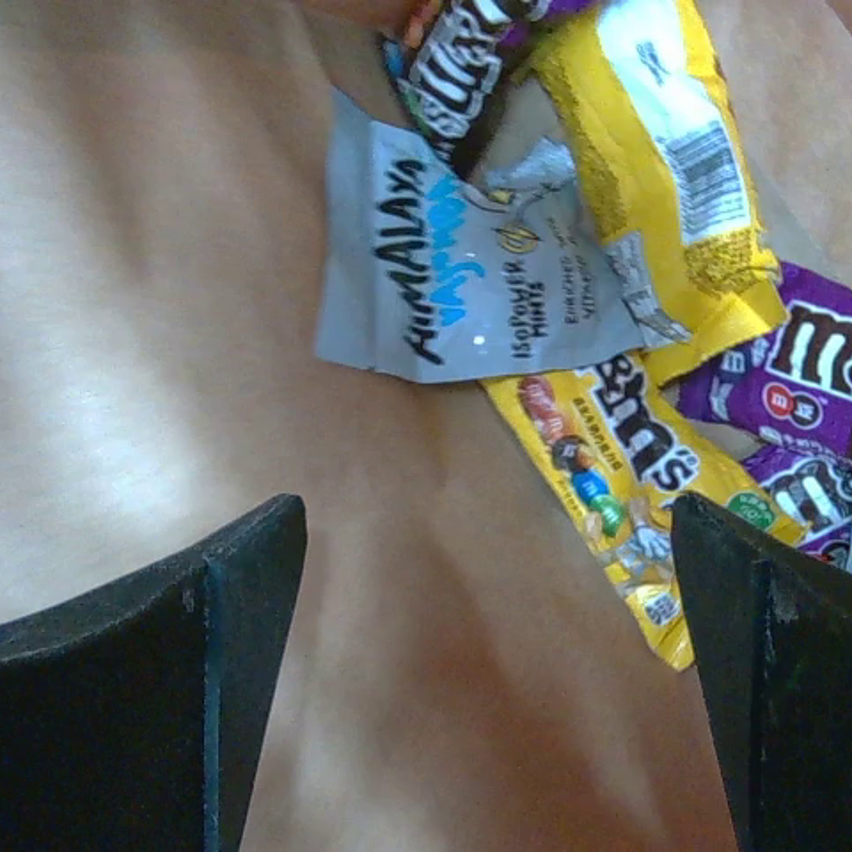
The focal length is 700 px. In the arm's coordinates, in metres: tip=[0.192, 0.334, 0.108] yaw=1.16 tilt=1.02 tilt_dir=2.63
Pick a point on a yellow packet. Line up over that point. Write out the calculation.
Yellow packet: at (615, 471)
Going straight down, the gripper lands at: (450, 514)
Error right in the picture ≈ 0.058 m
Error up in the picture ≈ 0.014 m
Picture right, in the arm's axes = (cos(yaw), sin(yaw)) = (cos(1.16), sin(1.16)) = (0.399, 0.917)
Picture up, in the arm's axes = (-sin(yaw), cos(yaw)) = (-0.917, 0.399)
Move = error right × picture right + error up × picture up = 0.058 × (0.399, 0.917) + 0.014 × (-0.917, 0.399) = (0.010, 0.059) m
Target = tip + move = (0.192, 0.334) + (0.010, 0.059) = (0.202, 0.393) m
Length of the move = √(0.010² + 0.059²) = 0.060 m
Lined up already (within 0.02 m)? 0.060 ≥ 0.02, so no
